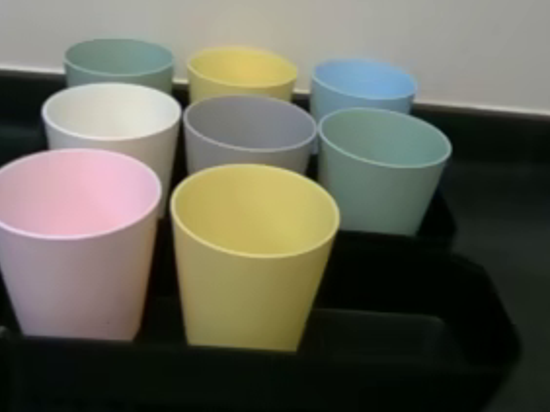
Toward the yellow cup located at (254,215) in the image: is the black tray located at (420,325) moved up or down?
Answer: up
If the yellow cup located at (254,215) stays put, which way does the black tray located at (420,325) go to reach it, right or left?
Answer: left
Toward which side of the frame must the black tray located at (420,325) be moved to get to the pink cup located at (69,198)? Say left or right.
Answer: left
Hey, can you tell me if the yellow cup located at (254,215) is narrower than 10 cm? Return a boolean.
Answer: True
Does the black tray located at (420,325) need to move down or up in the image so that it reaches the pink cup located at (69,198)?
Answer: up
